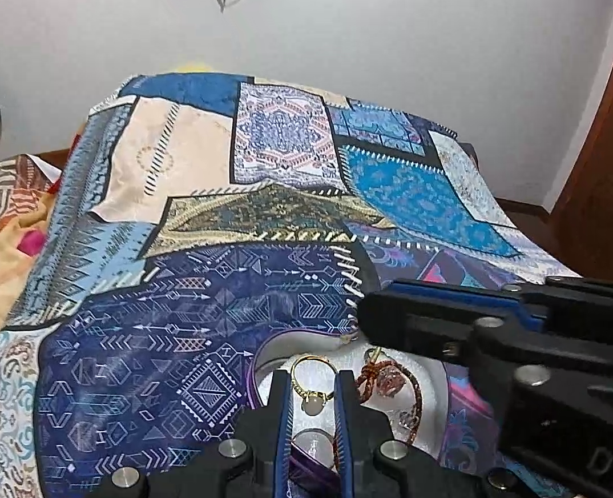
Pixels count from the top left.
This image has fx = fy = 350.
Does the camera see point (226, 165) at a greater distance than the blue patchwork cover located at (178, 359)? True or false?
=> True
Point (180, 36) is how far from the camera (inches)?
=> Close to 41.6 in.
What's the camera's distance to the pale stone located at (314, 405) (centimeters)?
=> It's roughly 14.6 cm from the lens.
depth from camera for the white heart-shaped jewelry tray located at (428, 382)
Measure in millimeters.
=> 160 mm or so.
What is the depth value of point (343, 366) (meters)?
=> 0.168 m from the camera.
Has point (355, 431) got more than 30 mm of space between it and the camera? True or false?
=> True
